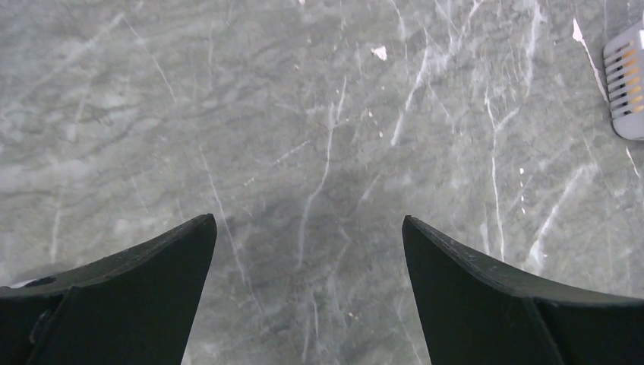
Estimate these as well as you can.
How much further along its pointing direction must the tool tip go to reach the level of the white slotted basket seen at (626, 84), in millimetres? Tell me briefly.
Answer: 138mm or so.
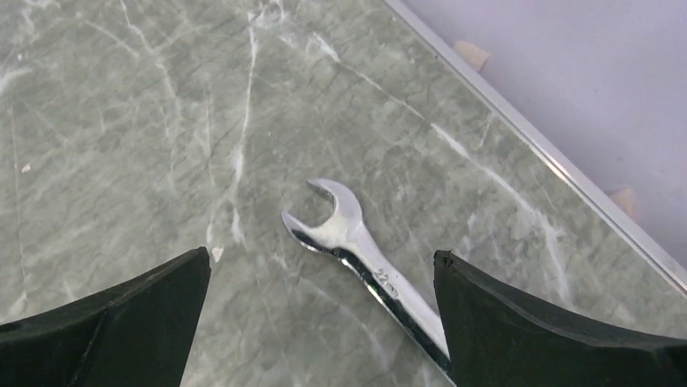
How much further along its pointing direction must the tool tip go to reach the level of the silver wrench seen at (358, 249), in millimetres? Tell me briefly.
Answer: 39mm or so.
